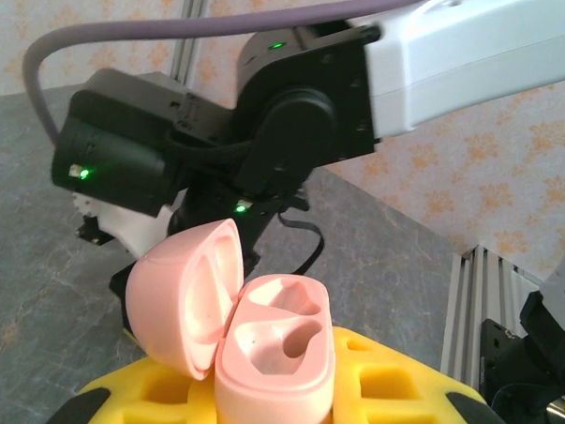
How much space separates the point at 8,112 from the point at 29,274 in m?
0.302

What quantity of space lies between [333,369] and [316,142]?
11.9 centimetres

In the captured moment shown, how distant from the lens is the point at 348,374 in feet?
0.218

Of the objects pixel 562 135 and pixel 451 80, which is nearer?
pixel 451 80

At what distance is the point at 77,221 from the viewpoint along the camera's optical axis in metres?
0.401

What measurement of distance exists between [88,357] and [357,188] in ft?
1.766

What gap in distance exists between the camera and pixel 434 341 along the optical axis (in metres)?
0.463

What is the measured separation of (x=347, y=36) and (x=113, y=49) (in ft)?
2.142

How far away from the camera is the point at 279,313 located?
76mm

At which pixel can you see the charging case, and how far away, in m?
[275,348], 0.070 m

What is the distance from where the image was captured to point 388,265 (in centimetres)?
55.5

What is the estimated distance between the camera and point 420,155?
0.693 metres

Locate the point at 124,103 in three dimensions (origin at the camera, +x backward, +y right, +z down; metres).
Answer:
(-0.176, -0.077, -0.053)

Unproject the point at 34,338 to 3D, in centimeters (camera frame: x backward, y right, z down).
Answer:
(-29.3, -20.4, 10.3)

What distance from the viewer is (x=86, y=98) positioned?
0.173 meters

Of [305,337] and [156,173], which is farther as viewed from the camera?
[156,173]

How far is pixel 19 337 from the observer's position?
0.951 feet

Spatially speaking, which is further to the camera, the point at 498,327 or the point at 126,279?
the point at 498,327
